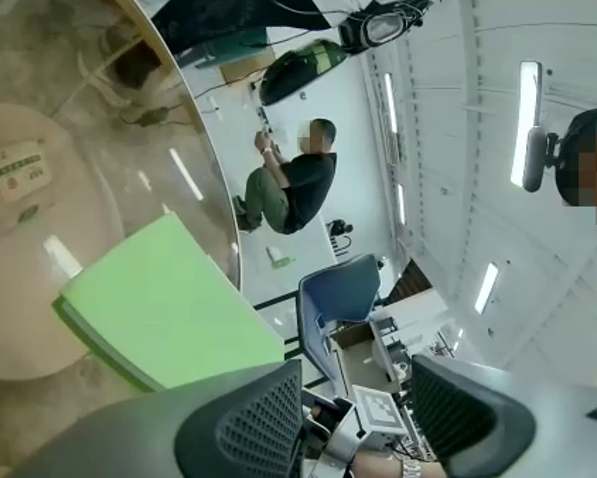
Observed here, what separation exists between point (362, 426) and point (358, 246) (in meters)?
6.212

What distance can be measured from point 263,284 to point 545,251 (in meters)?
2.892

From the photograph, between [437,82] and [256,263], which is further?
[437,82]

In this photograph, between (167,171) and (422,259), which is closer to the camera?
(167,171)

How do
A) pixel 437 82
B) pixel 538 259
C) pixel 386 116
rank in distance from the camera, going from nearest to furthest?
pixel 538 259 → pixel 437 82 → pixel 386 116

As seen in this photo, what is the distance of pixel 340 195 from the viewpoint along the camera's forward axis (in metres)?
5.404

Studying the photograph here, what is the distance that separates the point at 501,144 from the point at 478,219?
122.7cm

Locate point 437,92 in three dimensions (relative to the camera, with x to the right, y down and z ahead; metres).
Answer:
(1.937, -2.289, 2.441)

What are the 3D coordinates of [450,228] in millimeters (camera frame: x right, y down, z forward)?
(2811, -248, 3344)

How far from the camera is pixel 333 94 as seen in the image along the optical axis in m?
4.229

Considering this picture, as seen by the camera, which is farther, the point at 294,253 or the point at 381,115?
the point at 381,115

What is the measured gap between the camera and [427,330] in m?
3.764

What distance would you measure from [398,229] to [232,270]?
5.503 metres

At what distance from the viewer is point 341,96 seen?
13.932 feet

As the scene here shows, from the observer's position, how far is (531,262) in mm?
1572

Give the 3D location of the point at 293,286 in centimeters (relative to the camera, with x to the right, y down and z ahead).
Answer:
(-5.6, 45.5, 205.8)

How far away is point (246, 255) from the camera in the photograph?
1.536 metres

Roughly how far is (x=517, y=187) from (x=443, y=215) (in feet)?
6.280

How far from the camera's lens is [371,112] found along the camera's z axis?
4.312 m

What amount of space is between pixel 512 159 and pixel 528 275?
1.466 metres

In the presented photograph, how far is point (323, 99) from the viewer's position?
14.088ft

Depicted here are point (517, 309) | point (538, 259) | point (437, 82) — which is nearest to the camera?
point (538, 259)

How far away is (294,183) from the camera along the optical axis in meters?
1.259
